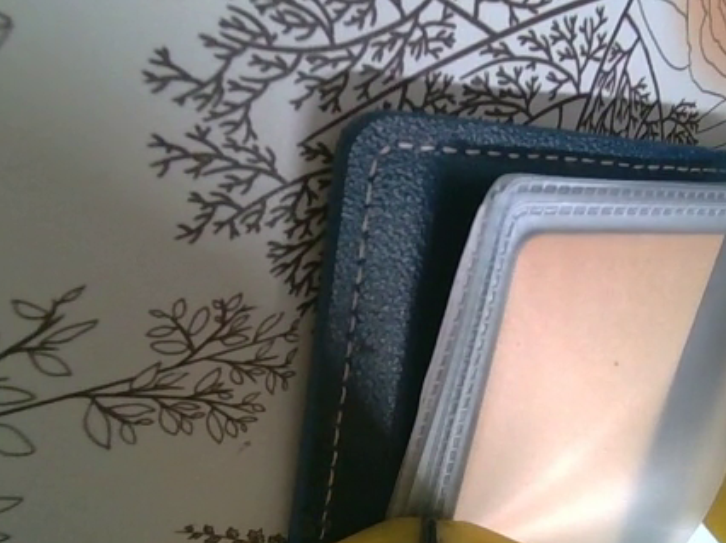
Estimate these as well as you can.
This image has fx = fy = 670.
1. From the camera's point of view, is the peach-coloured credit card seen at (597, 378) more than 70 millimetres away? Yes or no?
yes
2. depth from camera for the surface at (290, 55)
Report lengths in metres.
around 0.066 metres
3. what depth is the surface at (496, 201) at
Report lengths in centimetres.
around 7.2 centimetres
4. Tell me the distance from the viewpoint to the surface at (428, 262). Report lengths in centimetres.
around 7.7 centimetres
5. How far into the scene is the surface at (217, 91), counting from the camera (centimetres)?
around 6.4 centimetres
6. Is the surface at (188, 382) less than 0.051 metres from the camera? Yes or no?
no
